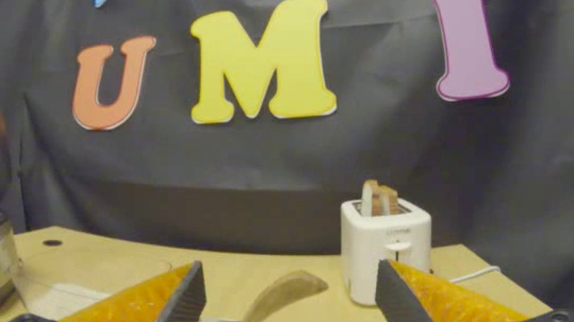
The real-world distance between point (485,168) and the white toaster at (386,235) is approximately 31 cm.
From the lens, point (264,84) is about 75 cm away.
Point (11,74) appears at a camera distance of 100 cm.
In the depth comparison of point (485,168) and the white toaster at (386,235), the closer one is the white toaster at (386,235).
Measured from the camera, point (203,24) is 81 cm away.
The distance of point (76,199) from point (264,84) is about 72 cm.
From the lens, point (376,37) is about 65 cm away.
The 3D distance between point (452,233) and point (376,37) comes to 49 cm.
